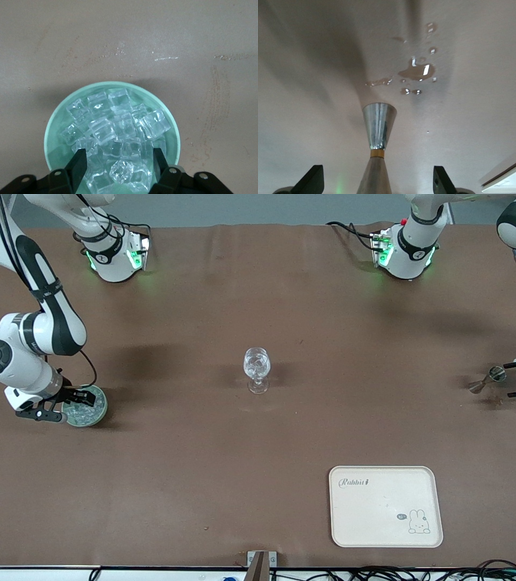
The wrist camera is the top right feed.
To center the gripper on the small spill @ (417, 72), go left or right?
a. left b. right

b

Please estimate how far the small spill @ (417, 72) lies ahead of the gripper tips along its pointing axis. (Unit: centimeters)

0.9 cm

